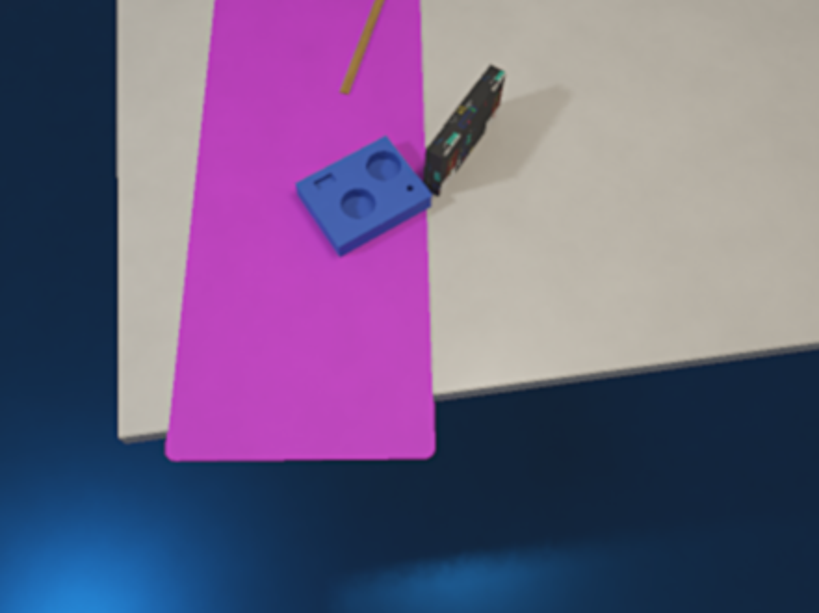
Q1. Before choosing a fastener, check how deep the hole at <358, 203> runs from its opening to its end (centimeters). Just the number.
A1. 1.9

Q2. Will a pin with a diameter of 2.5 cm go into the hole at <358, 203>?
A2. Yes

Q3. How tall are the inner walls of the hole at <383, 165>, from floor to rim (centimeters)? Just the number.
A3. 1.8

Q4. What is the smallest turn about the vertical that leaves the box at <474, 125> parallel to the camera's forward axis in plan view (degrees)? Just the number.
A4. 30

